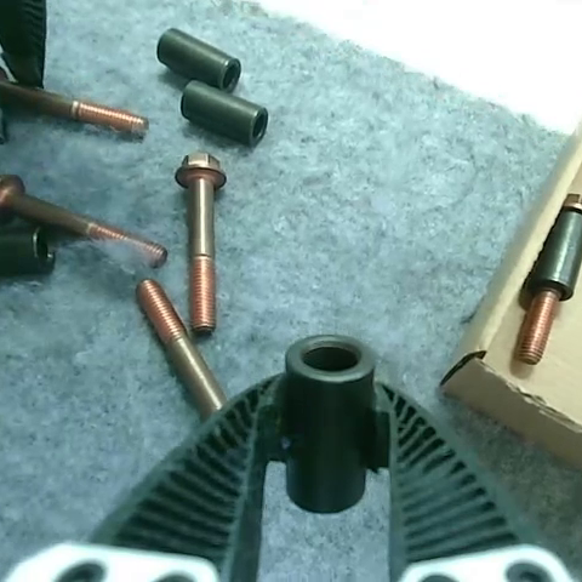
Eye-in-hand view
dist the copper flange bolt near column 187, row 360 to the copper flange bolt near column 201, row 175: 0.08 meters.
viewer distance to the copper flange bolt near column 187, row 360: 0.20 meters.
